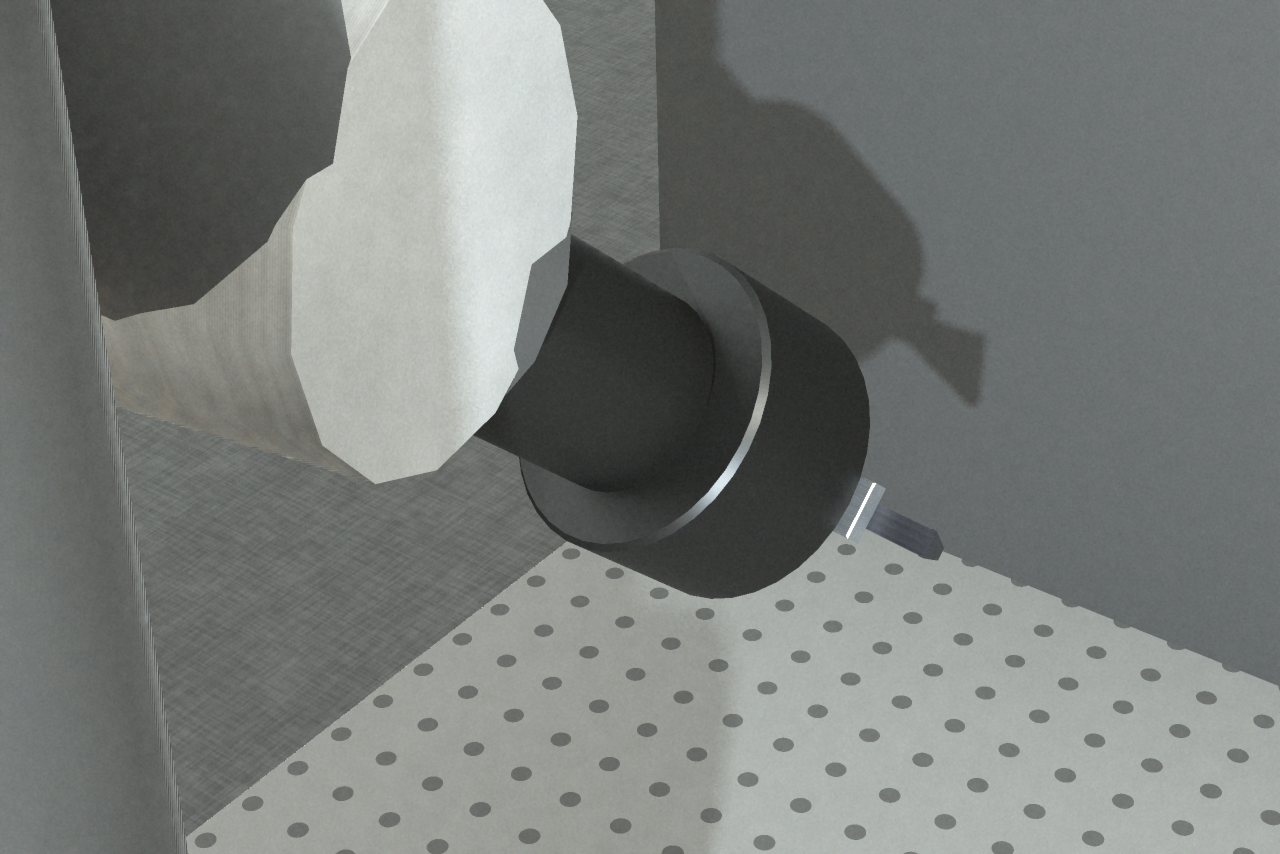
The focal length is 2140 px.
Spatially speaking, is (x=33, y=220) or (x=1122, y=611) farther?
(x=1122, y=611)

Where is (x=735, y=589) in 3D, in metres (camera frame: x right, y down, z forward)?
(0.026, 0.044, 0.575)

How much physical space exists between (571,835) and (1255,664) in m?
0.25

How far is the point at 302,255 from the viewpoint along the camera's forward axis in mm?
390

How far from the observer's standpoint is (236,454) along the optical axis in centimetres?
217.7

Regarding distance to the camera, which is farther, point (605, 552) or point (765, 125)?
point (765, 125)

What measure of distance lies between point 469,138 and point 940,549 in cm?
22.5

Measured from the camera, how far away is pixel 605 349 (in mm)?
512

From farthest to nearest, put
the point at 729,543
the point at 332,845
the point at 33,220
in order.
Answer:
the point at 332,845
the point at 729,543
the point at 33,220

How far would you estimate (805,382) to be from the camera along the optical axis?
549 millimetres

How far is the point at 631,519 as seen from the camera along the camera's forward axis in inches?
21.59

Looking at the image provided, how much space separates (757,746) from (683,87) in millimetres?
248

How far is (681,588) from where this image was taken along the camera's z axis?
58.1cm

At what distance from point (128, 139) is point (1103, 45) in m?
0.44

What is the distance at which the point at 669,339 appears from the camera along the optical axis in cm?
53.1

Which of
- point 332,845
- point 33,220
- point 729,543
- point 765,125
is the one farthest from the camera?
point 765,125

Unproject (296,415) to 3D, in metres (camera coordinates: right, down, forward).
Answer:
(-0.066, -0.002, 0.408)

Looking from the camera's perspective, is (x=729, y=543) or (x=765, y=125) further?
(x=765, y=125)

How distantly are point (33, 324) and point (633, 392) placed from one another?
0.986 ft

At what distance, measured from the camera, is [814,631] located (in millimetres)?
792

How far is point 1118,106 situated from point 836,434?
0.20 metres

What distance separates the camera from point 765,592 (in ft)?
2.67

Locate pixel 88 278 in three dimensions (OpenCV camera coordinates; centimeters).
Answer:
(-6.4, -1.7, 24.8)
